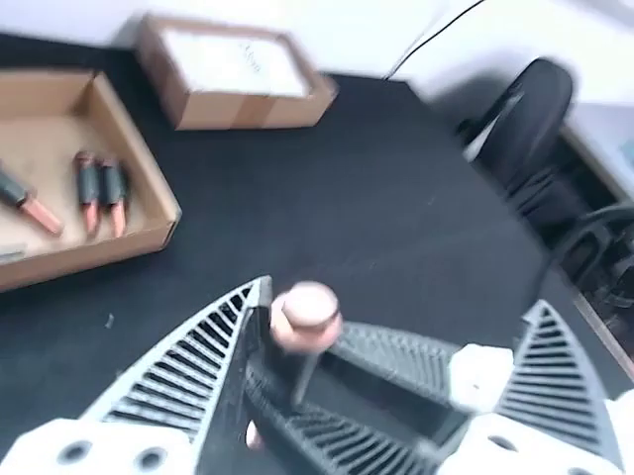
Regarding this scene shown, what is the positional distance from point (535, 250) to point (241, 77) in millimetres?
500

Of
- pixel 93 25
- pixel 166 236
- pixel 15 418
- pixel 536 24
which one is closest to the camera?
pixel 15 418

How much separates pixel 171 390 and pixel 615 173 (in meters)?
1.378

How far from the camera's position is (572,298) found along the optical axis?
0.658 meters

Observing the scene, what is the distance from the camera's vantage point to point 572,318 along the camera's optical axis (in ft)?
2.054

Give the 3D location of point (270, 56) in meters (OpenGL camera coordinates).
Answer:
(-0.046, 0.211, -0.546)

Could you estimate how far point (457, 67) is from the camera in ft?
2.831

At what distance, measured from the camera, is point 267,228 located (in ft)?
1.428

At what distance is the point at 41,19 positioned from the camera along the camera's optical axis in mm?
430

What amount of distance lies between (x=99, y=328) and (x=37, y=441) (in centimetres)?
25.6

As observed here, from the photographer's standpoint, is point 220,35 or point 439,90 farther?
point 439,90

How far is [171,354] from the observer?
9.5 centimetres

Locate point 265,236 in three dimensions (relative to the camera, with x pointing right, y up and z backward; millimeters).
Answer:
(-41, -5, -428)

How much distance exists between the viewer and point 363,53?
700mm

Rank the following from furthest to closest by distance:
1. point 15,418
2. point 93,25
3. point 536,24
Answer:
point 536,24
point 93,25
point 15,418

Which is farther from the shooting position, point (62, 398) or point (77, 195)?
point (77, 195)

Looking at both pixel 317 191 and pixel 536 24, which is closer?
pixel 317 191

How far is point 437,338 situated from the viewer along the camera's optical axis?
46.8cm

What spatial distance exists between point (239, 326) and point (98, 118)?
36.4cm

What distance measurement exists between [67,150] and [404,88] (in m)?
0.572

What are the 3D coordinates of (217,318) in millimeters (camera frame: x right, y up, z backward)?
(-22, -21, -109)

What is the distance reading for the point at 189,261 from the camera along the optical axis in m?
0.368

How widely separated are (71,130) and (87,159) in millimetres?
47
